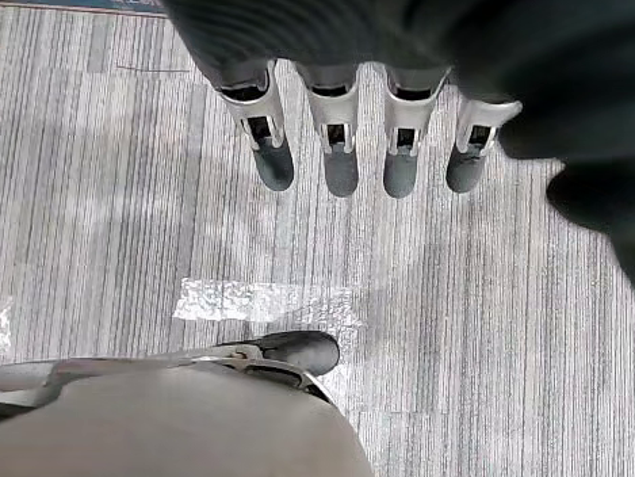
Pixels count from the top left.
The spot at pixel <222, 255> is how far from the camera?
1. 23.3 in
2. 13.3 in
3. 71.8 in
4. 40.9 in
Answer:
1.
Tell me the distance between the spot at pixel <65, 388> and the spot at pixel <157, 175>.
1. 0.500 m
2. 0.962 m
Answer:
1.
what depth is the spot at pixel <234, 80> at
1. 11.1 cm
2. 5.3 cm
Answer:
1.
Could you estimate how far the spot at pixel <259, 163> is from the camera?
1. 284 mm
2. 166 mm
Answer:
2.
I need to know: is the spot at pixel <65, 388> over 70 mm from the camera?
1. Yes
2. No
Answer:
1.
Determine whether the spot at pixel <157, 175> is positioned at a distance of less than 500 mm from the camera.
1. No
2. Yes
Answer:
1.
